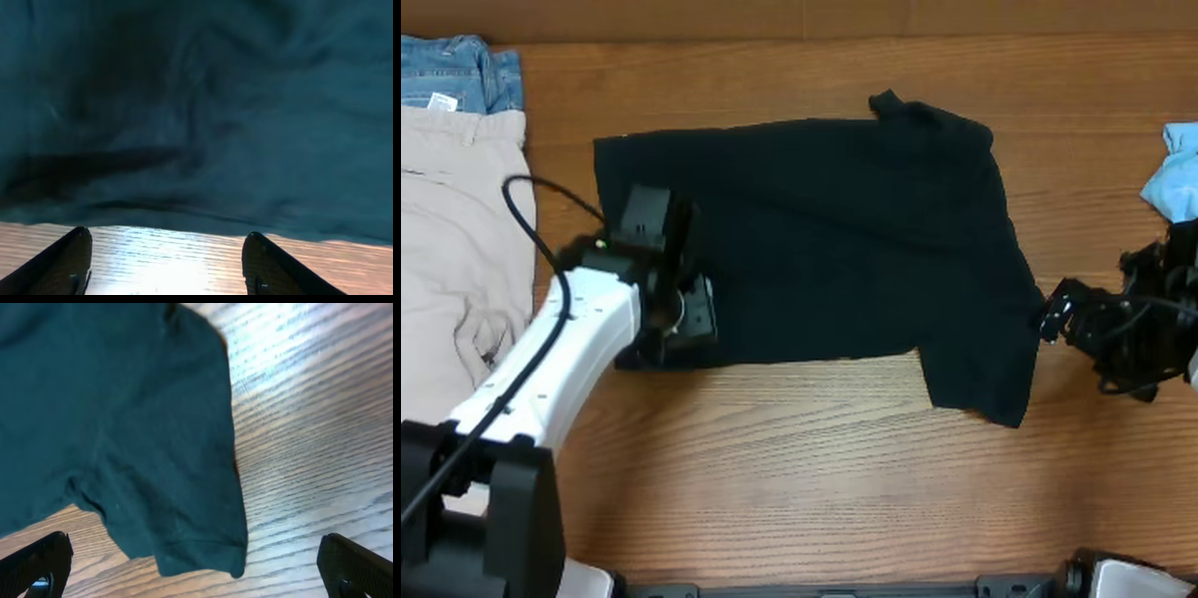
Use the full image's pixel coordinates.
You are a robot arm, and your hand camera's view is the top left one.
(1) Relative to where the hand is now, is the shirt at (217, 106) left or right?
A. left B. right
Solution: B
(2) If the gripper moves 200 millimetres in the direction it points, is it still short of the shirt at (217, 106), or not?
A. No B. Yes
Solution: A
